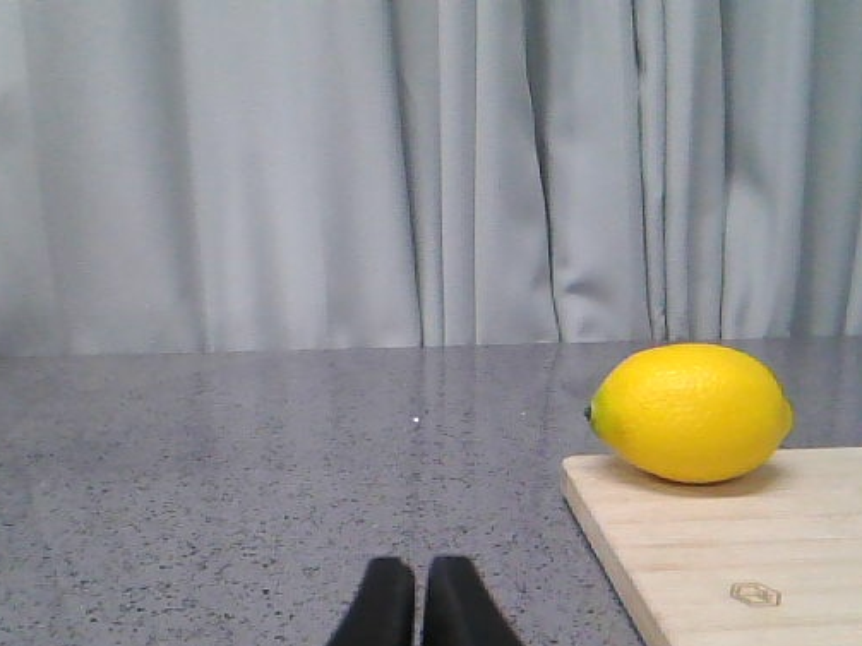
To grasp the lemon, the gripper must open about 7.5 centimeters.
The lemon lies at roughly 36.7 centimeters from the camera.
